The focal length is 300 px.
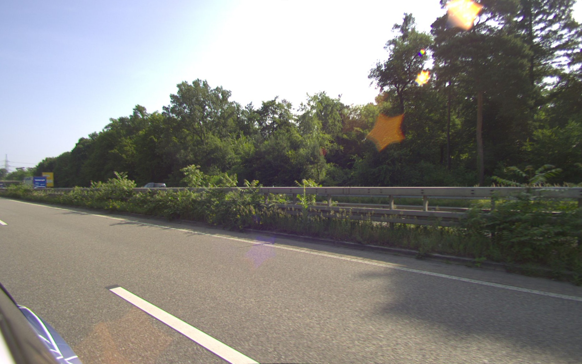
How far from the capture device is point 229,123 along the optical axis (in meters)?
78.2

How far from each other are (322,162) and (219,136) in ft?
123

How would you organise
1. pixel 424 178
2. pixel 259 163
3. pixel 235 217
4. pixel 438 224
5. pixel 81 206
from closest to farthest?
pixel 438 224
pixel 235 217
pixel 81 206
pixel 424 178
pixel 259 163

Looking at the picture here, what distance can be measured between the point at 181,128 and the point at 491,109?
4946 cm

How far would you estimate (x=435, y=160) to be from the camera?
32.1 metres

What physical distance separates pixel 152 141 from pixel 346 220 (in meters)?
69.3

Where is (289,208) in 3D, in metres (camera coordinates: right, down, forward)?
(0.07, 0.81, 9.07)

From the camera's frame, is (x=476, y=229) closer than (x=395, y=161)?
Yes

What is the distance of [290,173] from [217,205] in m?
29.8

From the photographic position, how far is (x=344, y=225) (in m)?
7.80

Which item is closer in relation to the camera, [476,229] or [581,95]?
[476,229]

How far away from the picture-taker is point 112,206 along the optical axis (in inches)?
663

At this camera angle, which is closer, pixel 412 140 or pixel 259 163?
pixel 412 140

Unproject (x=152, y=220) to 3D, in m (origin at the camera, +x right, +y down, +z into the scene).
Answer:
(-5.96, 1.70, 13.48)

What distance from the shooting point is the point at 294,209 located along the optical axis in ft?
30.3

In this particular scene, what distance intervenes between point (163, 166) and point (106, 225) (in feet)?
170

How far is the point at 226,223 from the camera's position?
10.2 meters

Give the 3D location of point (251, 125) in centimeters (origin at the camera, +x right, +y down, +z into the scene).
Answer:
(-821, -1252, 7018)

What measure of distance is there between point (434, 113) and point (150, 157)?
2359 inches

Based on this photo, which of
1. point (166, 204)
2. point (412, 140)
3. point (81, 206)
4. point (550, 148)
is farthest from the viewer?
point (412, 140)

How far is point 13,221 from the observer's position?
540 inches

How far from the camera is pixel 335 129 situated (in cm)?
6274

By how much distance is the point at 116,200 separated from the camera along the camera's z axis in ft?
58.4
